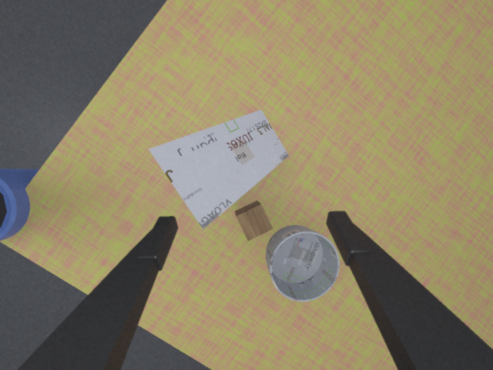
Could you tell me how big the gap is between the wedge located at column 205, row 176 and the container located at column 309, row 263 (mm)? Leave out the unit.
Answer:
77
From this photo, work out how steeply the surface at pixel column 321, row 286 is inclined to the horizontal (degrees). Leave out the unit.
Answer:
87
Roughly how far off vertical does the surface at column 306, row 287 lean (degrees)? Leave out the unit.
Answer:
4
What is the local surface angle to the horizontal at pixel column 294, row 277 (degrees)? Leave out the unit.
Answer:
0
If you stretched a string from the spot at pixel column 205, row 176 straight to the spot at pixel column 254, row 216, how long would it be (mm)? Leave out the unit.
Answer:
98
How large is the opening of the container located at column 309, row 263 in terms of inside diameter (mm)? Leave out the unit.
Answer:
83
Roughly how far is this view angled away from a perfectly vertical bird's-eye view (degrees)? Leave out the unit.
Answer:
7
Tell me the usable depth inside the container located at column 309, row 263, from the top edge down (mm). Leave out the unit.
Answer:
36
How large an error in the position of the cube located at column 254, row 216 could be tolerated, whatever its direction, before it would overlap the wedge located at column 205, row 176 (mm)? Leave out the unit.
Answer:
23
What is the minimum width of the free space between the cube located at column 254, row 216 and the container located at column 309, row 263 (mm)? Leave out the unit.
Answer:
16
